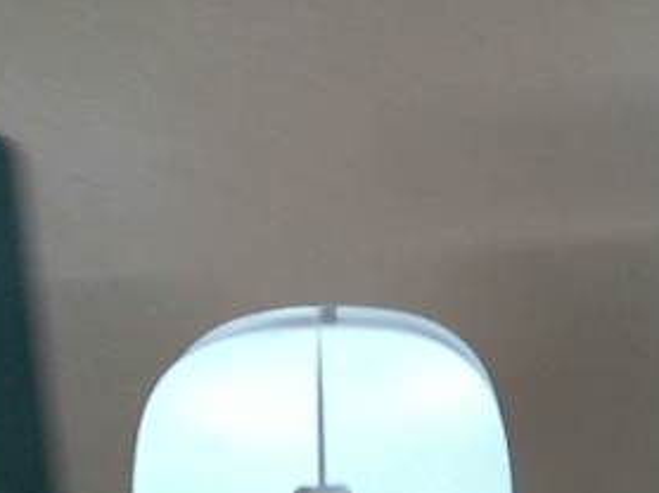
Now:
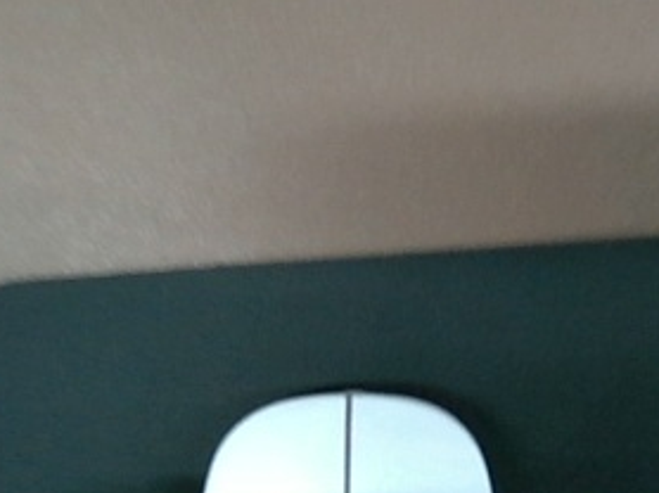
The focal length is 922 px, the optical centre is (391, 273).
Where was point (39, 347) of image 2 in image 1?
out of view
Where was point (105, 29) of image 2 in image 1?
out of view
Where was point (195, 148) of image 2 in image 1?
out of view
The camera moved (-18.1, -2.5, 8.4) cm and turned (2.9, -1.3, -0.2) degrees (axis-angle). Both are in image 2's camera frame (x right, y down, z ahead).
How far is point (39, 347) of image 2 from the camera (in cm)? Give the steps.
In image 1: out of view, so can't triangulate
Depth ≈ 19.0 cm
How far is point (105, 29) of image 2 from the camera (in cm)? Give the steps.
In image 1: out of view, so can't triangulate
Depth ≈ 18.6 cm
